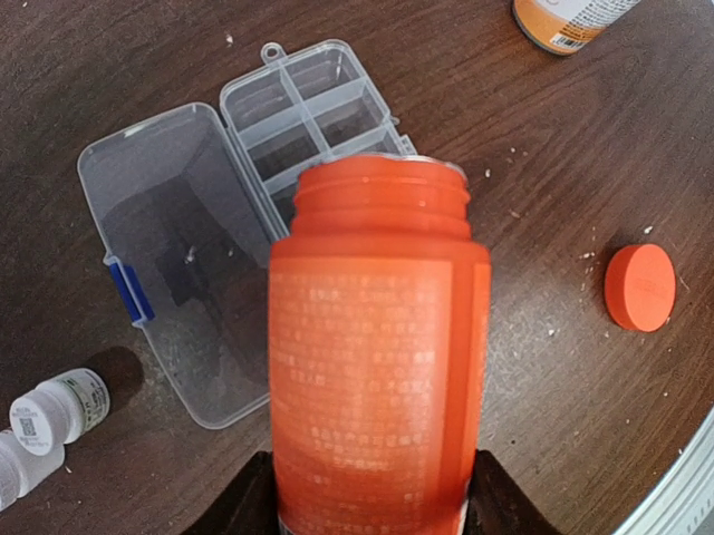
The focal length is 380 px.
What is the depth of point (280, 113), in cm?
14.8
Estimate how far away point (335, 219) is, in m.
0.072
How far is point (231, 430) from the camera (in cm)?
16.2
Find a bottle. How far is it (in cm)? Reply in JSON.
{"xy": [380, 275], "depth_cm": 6.5}
